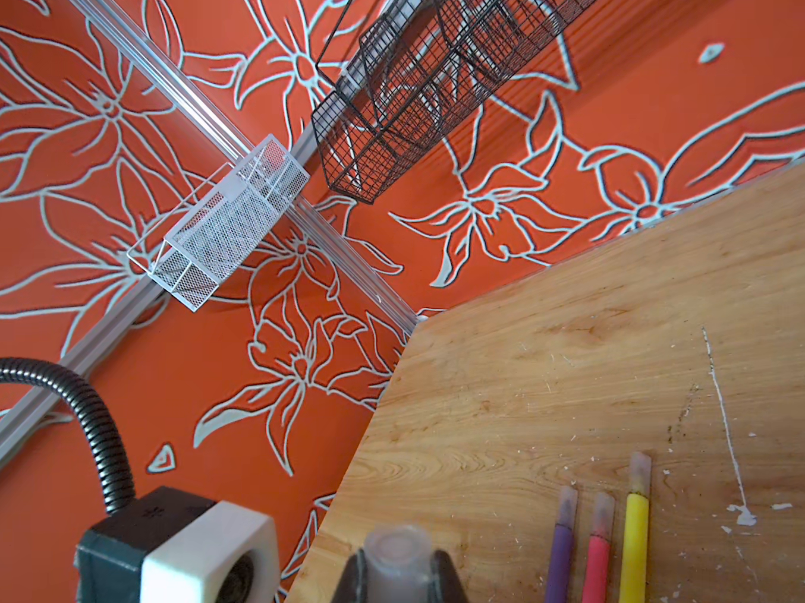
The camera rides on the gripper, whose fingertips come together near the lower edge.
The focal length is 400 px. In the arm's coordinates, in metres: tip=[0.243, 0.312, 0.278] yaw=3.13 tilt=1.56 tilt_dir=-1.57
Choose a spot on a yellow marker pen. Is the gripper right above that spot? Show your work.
Yellow marker pen: at (632, 587)
Spot straight below the gripper: below the picture
Error right in the picture ≈ -0.016 m
Error up in the picture ≈ 0.113 m
Picture right, in the arm's axes = (cos(yaw), sin(yaw)) = (cos(3.13), sin(3.13)) = (-1.000, 0.012)
Picture up, in the arm's axes = (-sin(yaw), cos(yaw)) = (-0.012, -1.000)
Move = error right × picture right + error up × picture up = -0.016 × (-1.000, 0.012) + 0.113 × (-0.012, -1.000) = (0.015, -0.113) m
Target = tip + move = (0.243, 0.312) + (0.015, -0.113) = (0.258, 0.199) m
Distance to move = √(0.015² + (-0.113)²) = 0.114 m
Lined up (within 0.02 m)? 0.114 ≥ 0.02, so no
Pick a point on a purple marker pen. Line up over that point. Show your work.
Purple marker pen: at (568, 498)
Spot straight below the gripper: below the picture
Error right in the picture ≈ -0.032 m
Error up in the picture ≈ 0.199 m
Picture right, in the arm's axes = (cos(yaw), sin(yaw)) = (cos(3.13), sin(3.13)) = (-1.000, 0.012)
Picture up, in the arm's axes = (-sin(yaw), cos(yaw)) = (-0.012, -1.000)
Move = error right × picture right + error up × picture up = -0.032 × (-1.000, 0.012) + 0.199 × (-0.012, -1.000) = (0.030, -0.199) m
Target = tip + move = (0.243, 0.312) + (0.030, -0.199) = (0.273, 0.113) m
Distance to move = √(0.030² + (-0.199)²) = 0.201 m
Already lined up (within 0.02 m)? 0.201 ≥ 0.02, so no
